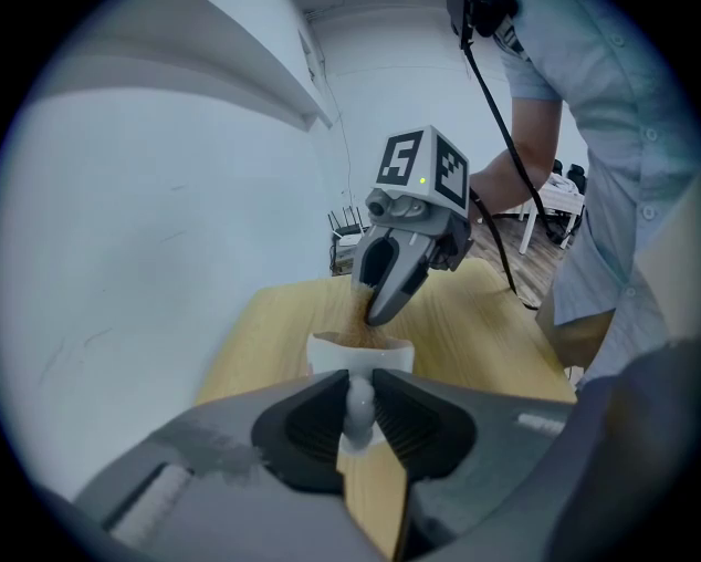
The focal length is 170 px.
Determine whether pixel [501, 357] is located at a distance greater than 4.2 inches from the camera.
a) Yes
b) No
Answer: a) Yes
Guess how far pixel [219, 216] is from the lens.
a) 6.9 inches
b) 13.9 inches
Answer: b) 13.9 inches
Does pixel [384, 128] appear deeper in the image than pixel [316, 249]?
a) No
b) Yes
Answer: b) Yes
Tell which is farther away: pixel [475, 285] or pixel [259, 329].
a) pixel [259, 329]
b) pixel [475, 285]
Answer: a) pixel [259, 329]
Let me know the depth of pixel [419, 293].
a) 22.3 inches
b) 42.2 inches
c) 6.3 inches
d) 11.8 inches
Answer: d) 11.8 inches
